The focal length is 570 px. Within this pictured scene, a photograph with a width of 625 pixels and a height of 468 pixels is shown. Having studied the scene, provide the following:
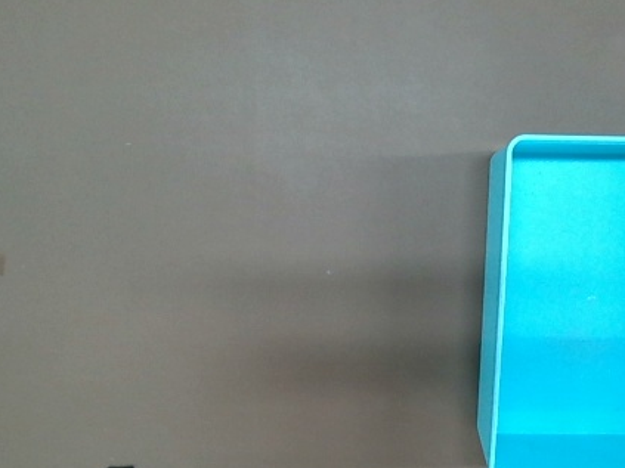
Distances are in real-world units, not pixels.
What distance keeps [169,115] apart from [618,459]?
0.56m

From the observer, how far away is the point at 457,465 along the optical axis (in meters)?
0.60

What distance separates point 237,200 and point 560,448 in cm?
41.9

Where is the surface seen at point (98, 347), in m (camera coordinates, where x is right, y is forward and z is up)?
(-0.227, 0.614, -0.122)

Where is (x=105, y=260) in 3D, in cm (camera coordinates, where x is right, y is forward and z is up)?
(-21.3, 60.4, -2.8)

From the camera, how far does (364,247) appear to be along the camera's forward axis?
1.908ft

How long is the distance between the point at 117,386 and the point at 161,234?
174 mm

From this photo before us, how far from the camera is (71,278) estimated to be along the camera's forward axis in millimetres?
608

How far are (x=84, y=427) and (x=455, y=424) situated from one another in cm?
40.4

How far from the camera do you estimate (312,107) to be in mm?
572

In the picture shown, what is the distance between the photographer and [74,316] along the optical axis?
613 mm

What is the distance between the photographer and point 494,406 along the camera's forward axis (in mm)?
492

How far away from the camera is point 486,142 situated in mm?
562

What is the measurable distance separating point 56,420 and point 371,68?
0.50 meters

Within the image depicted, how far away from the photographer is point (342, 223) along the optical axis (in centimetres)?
58.1

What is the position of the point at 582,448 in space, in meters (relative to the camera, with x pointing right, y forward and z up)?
(0.279, 0.557, -0.221)

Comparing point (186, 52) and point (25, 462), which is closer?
point (186, 52)

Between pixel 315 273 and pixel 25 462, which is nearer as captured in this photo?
pixel 315 273

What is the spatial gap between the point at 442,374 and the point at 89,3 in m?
0.51

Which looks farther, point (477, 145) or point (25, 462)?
point (25, 462)

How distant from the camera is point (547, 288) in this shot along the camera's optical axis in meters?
0.57
